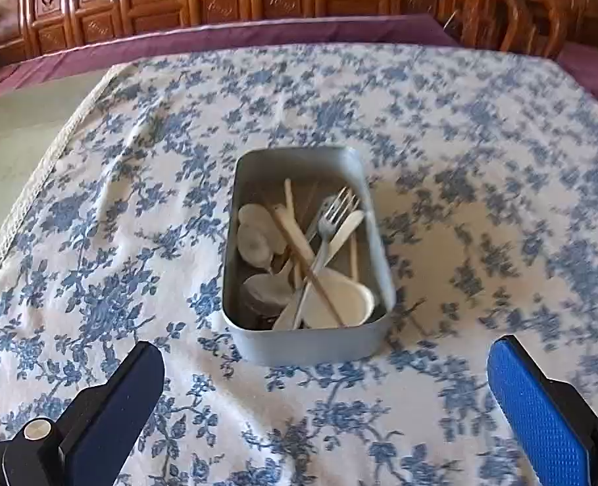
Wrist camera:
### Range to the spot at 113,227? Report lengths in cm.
Approximately 41.3 centimeters.

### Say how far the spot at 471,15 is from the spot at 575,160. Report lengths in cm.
Approximately 78.0 centimeters.

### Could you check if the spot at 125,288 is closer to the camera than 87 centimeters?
Yep.

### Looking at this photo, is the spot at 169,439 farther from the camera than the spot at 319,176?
Nope.

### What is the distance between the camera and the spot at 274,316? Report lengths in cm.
Approximately 31.2 centimeters.

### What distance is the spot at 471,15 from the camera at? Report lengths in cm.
Approximately 100.0 centimeters.

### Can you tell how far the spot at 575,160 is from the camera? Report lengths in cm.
Approximately 47.8 centimeters.

